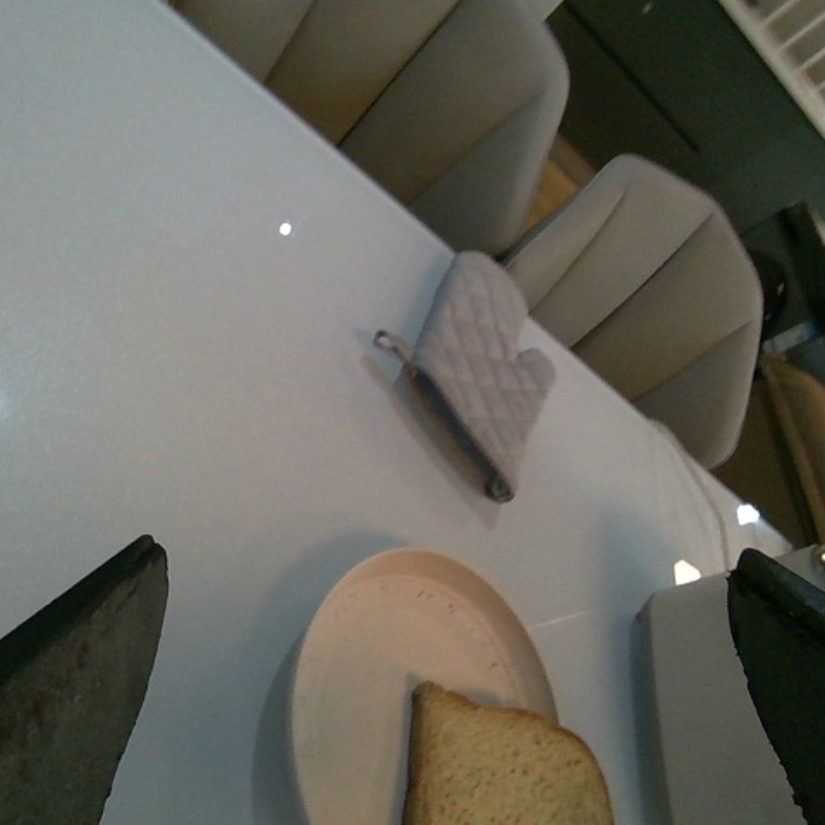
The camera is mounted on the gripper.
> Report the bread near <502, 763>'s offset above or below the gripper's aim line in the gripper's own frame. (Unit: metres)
0.311 m down
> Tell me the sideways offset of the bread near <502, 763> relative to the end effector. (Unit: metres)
0.065 m to the right
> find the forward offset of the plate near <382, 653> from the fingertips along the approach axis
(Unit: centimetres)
Approx. 21.8 cm
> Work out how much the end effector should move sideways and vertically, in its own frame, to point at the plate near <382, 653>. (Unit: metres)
0.007 m to the left, 0.267 m down
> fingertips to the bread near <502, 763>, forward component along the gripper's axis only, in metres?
Approx. 0.173 m
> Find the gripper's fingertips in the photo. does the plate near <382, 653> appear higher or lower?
Lower
